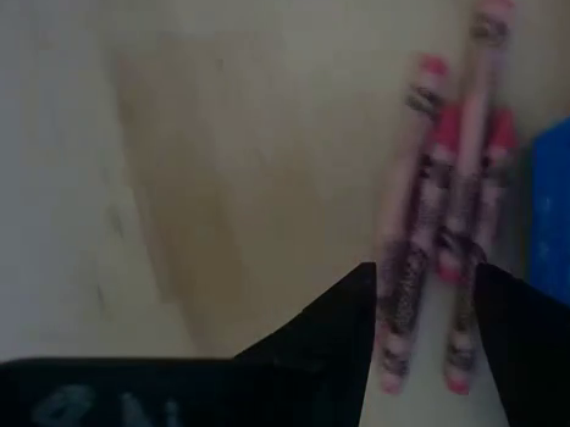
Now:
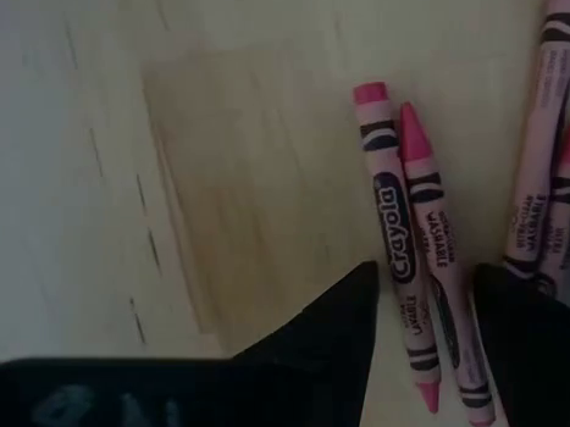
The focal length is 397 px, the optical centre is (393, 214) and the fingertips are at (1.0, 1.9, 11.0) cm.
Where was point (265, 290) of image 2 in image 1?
[227, 261]
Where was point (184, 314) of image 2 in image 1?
[146, 284]
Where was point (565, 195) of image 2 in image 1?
[492, 174]
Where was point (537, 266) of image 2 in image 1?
[470, 237]
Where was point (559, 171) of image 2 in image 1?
[488, 154]
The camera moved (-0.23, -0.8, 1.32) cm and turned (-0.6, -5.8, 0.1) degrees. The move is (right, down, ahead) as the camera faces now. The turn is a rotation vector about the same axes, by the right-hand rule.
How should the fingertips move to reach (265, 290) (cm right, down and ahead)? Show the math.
Same point in image 1: (227, 261)
Lens distortion: small
Without the rotation = (227, 261) rotated by (0.6, 5.8, -0.1) degrees = (273, 255)
Disparity in y = 255 − 290 = -35 px
Pixels from centre = 255 − 214 = 41 px
Depth = (focal length × move down − pixels from centre × move ahead) / disparity = (397 × (-0.8) − 41 × 1.32) / (-35) = (-317.6 − 54.12) / (-35) = -371.72 / (-35) = 10.6 cm
Right of the camera = (x − centre x) × depth / focal length = (265 − 393) × 10.6 / 397 = -3.4 cm
Down from the camera = (y − centre y) × depth / focal length = (290 − 214) × 10.6 / 397 = 2.0 cm
Offset = (right, down, depth) − fingertips = (-3.4, 2.0, 10.6) − (1.0, 1.9, 11.0) = (-4.4, 0.1, -0.4) cm
Between the fingers? maybe
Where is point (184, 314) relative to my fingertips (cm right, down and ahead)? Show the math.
Same point in image 1: (146, 284)
Lens distortion: small
Without the rotation = (146, 284) rotated by (0.6, 5.8, -0.1) degrees = (199, 276)
Disparity in y = 276 − 314 = -38 px
Pixels from centre = 276 − 214 = 62 px
Depth = (focal length × move down − pixels from centre × move ahead) / disparity = (397 × (-0.8) − 62 × 1.32) / (-38) = (-317.6 − 81.84) / (-38) = -399.44 / (-38) = 10.5 cm
Right of the camera = (x − centre x) × depth / focal length = (184 − 393) × 10.5 / 397 = -5.5 cm
Down from the camera = (y − centre y) × depth / focal length = (314 − 214) × 10.5 / 397 = 2.6 cm
Offset = (right, down, depth) − fingertips = (-5.5, 2.6, 10.5) − (1.0, 1.9, 11.0) = (-6.5, 0.7, -0.5) cm
Between the fingers? no
